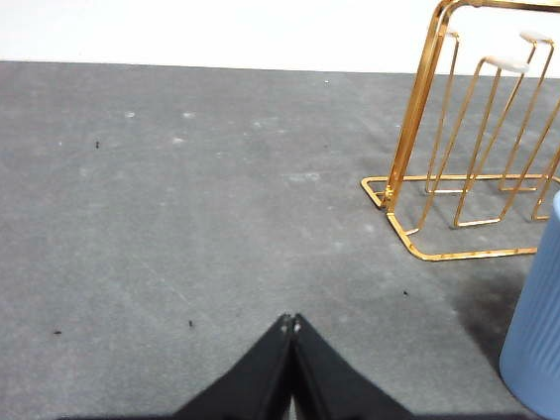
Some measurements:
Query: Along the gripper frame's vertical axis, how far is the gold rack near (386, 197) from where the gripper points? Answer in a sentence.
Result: In the end effector's frame, the vertical correction needed to align with the gold rack near (386, 197) is 33 mm down.
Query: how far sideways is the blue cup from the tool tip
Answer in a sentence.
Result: In the left-right direction, the blue cup is displaced from the claw by 126 mm to the right.
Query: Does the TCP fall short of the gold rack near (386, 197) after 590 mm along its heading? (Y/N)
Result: N.
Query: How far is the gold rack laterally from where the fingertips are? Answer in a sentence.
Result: The TCP must translate sideways to align with the gold rack, by 84 mm to the right.
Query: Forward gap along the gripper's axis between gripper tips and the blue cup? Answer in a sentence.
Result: Only counting the approach direction, the blue cup is forward of the fingertip plane by 70 mm.
